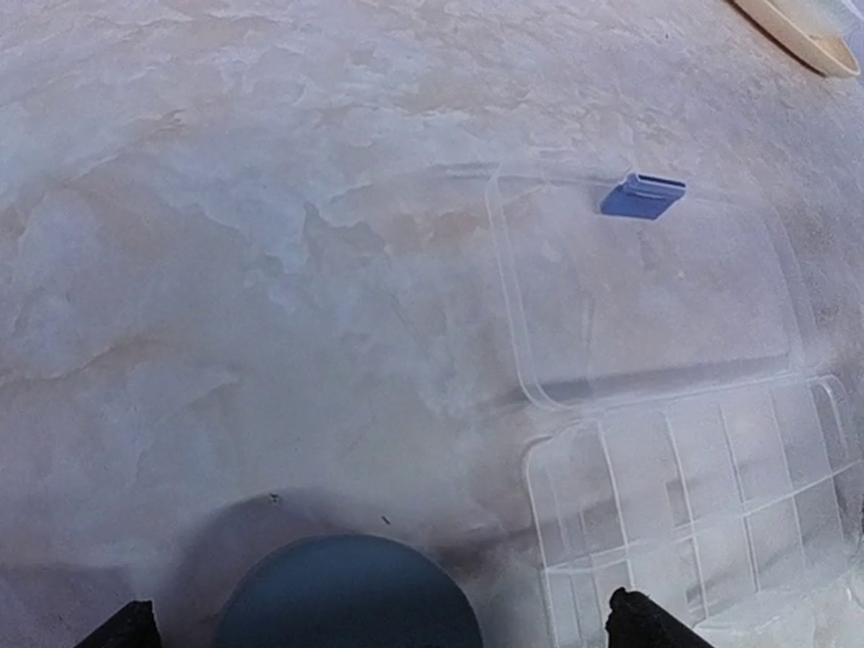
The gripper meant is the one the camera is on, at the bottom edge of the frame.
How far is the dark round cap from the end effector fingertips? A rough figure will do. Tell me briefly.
1 cm, roughly.
